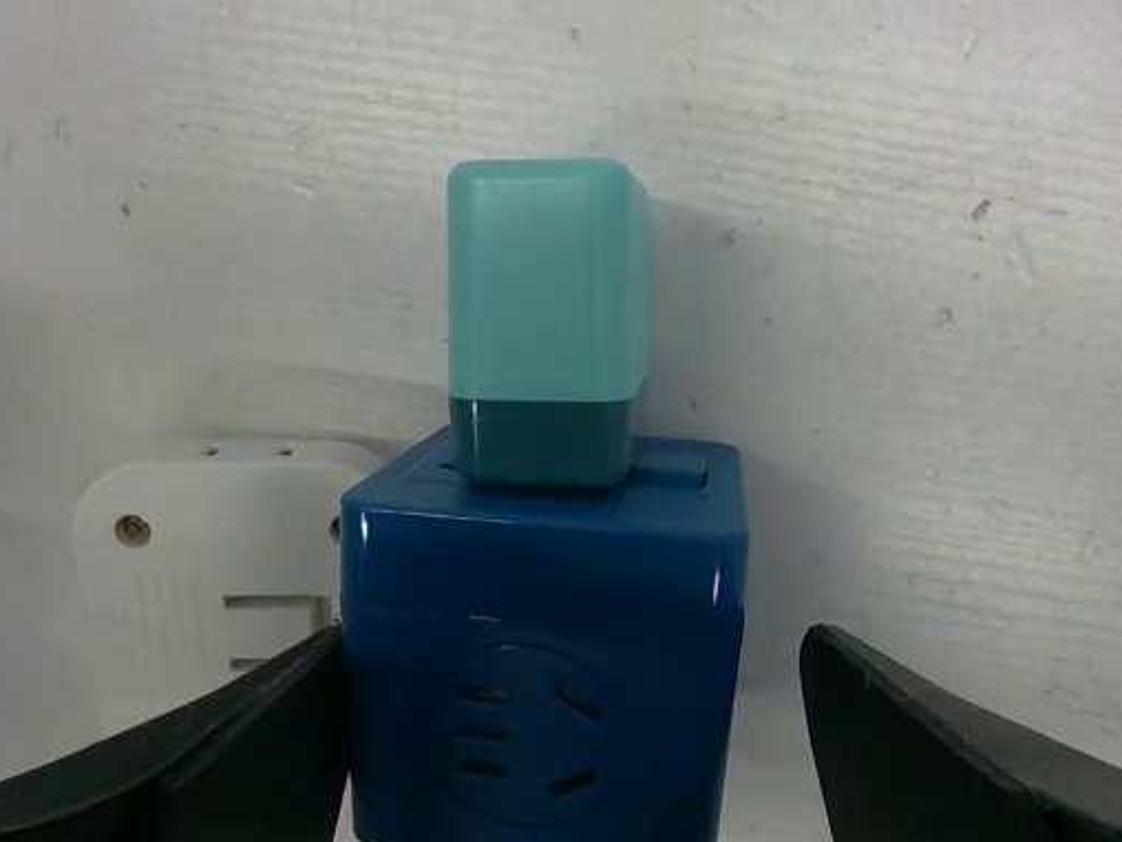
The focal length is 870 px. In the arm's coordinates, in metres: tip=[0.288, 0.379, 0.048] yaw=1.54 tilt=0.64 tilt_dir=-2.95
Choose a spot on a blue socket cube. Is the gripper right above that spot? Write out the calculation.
Blue socket cube: at (544, 639)
Spot straight below the gripper: (581, 648)
Gap right in the image ~ -0.001 m
Gap up in the image ~ 0.011 m
Image right, in the arm's axes = (cos(yaw), sin(yaw)) = (cos(1.54), sin(1.54)) = (0.031, 1.000)
Image up, in the arm's axes = (-sin(yaw), cos(yaw)) = (-1.000, 0.031)
Move = gap right * image right + gap up * image up = -0.001 * (0.031, 1.000) + 0.011 * (-1.000, 0.031) = (-0.011, -0.001) m
New position = tip + move = (0.288, 0.379) + (-0.011, -0.001) = (0.277, 0.378) m
Length of the move = sqrt((-0.011)**2 + (-0.001)**2) = 0.011 m
Lined up (within 0.02 m)? 0.011 < 0.02, so yes
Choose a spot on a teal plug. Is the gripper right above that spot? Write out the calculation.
Teal plug: at (551, 233)
Spot straight below the gripper: (581, 648)
Gap right in the image ~ -0.001 m
Gap up in the image ~ 0.066 m
Image right, in the arm's axes = (cos(yaw), sin(yaw)) = (cos(1.54), sin(1.54)) = (0.031, 1.000)
Image up, in the arm's axes = (-sin(yaw), cos(yaw)) = (-1.000, 0.031)
Move = gap right * image right + gap up * image up = -0.001 * (0.031, 1.000) + 0.066 * (-1.000, 0.031) = (-0.066, 0.001) m
New position = tip + move = (0.288, 0.379) + (-0.066, 0.001) = (0.222, 0.380) m
Length of the move = sqrt((-0.066)**2 + 0.001**2) = 0.066 m
Lined up (within 0.02 m)? 0.066 >= 0.02, so no
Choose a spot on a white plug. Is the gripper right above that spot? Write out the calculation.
White plug: at (206, 546)
Spot straight below the gripper: (581, 648)
Gap right in the image ~ -0.086 m
Gap up in the image ~ 0.007 m
Image right, in the arm's axes = (cos(yaw), sin(yaw)) = (cos(1.54), sin(1.54)) = (0.031, 1.000)
Image up, in the arm's axes = (-sin(yaw), cos(yaw)) = (-1.000, 0.031)
Move = gap right * image right + gap up * image up = -0.086 * (0.031, 1.000) + 0.007 * (-1.000, 0.031) = (-0.010, -0.086) m
New position = tip + move = (0.288, 0.379) + (-0.010, -0.086) = (0.278, 0.293) m
Length of the move = sqrt((-0.010)**2 + (-0.086)**2) = 0.087 m
Lined up (within 0.02 m)? 0.087 >= 0.02, so no
